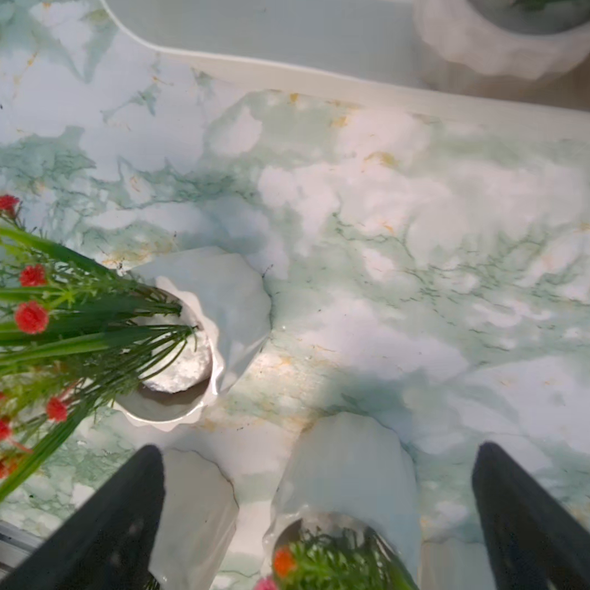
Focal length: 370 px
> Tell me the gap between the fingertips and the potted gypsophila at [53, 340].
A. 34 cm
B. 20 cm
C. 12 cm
C
